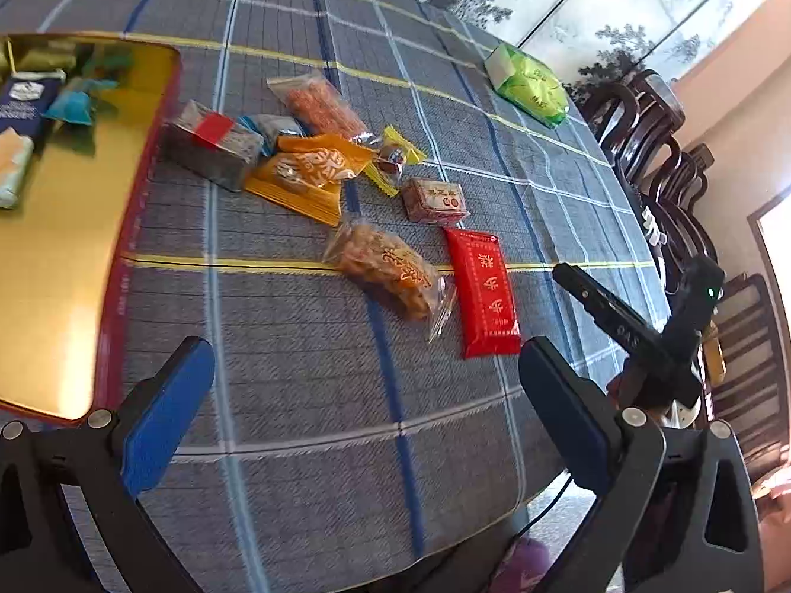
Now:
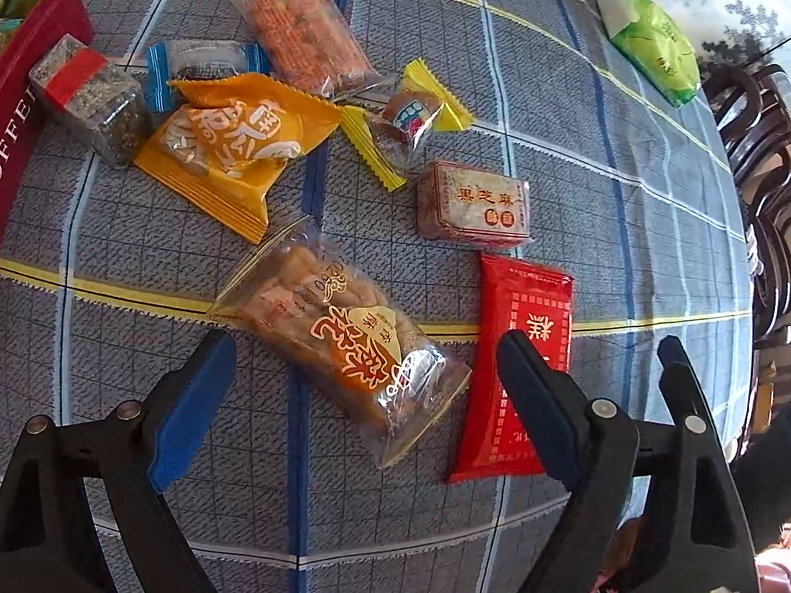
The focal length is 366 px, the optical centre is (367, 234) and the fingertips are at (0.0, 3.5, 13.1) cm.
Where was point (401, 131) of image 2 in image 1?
[393, 164]
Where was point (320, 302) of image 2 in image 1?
[380, 247]
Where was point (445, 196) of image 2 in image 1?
[422, 194]
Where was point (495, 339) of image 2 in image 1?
[464, 268]
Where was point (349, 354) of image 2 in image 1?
[402, 268]
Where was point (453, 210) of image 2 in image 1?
[428, 200]
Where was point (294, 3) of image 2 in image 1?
[316, 94]
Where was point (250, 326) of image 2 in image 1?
[342, 271]
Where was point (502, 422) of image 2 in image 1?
[484, 312]
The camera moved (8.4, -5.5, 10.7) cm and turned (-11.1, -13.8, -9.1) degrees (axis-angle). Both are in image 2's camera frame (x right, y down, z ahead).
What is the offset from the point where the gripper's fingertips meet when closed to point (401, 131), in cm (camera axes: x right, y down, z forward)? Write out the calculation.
Match in image 1: (393, 164)
Lens distortion: small
Without the rotation = (393, 164) rotated by (11.1, 13.8, 9.1) degrees = (508, 94)
Shift in x = 508 - 401 = 107 px
Pixels from centre = 508 - 367 = 141 px
Depth = (focal length * move right - pixels from centre * move ahead) / shift = (366 * 8.4 - 141 * 10.7) / 107 = (3074.4 - 1508.7) / 107 = 1565.7 / 107 = 14.6 cm
Right of the camera ~ 1.4 cm
Down from the camera ~ -4.3 cm
From the fingertips = (right, down, depth) - fingertips = (1.4, -4.3, 14.6) - (0.0, 3.5, 13.1) = (1.4, -7.8, 1.5) cm
Would the fingertips close on that exact spot? no
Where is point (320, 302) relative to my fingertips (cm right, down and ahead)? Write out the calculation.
Match in image 1: (380, 247)
Lens distortion: small
Without the rotation = (380, 247) rotated by (11.1, 13.8, 9.1) degrees = (475, 184)
Shift in x = 475 - 320 = 155 px
Pixels from centre = 475 - 367 = 108 px
Depth = (focal length * move right - pixels from centre * move ahead) / shift = (366 * 8.4 - 108 * 10.7) / 155 = (3074.4 - 1155.6) / 155 = 1918.8 / 155 = 12.4 cm
Right of the camera = (x - centre x) * depth / focal length = (320 - 367) * 12.4 / 366 = -1.6 cm
Down from the camera = (y - centre y) * depth / focal length = (302 - 234) * 12.4 / 366 = 2.3 cm
From the fingertips = (right, down, depth) - fingertips = (-1.6, 2.3, 12.4) - (0.0, 3.5, 13.1) = (-1.6, -1.2, -0.7) cm
Would the fingertips close on that exact spot? maybe
